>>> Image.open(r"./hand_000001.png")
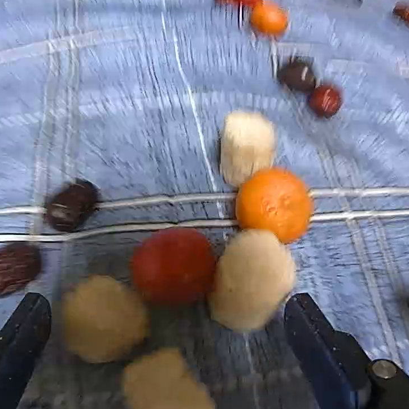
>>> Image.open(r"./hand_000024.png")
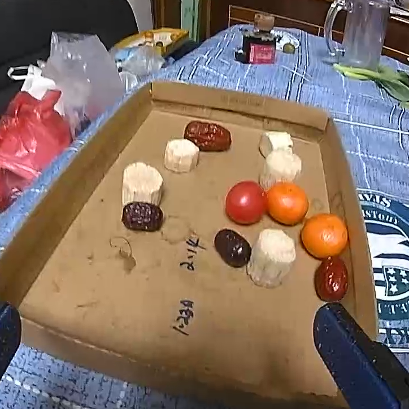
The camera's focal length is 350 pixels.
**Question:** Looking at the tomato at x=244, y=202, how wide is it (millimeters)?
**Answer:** about 29 millimeters

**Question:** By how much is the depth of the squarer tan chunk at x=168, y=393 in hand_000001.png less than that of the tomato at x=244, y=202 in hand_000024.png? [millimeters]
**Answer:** 146 millimeters

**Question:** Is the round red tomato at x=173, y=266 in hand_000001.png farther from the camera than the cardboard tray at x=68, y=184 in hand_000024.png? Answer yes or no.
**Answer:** no

